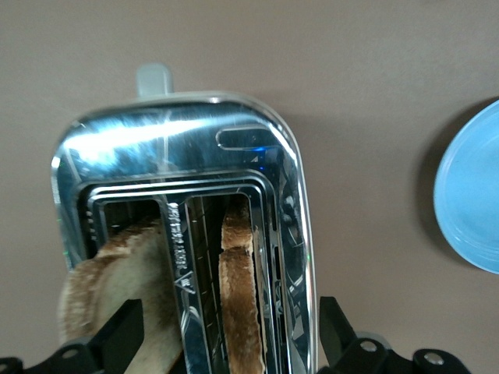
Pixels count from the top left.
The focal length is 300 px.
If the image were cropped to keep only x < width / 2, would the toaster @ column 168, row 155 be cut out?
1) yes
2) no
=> 2
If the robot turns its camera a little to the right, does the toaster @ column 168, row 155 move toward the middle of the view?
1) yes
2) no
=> 2
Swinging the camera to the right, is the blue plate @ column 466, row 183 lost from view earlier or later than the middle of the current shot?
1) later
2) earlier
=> 1
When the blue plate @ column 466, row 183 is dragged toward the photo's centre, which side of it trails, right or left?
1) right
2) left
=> 1
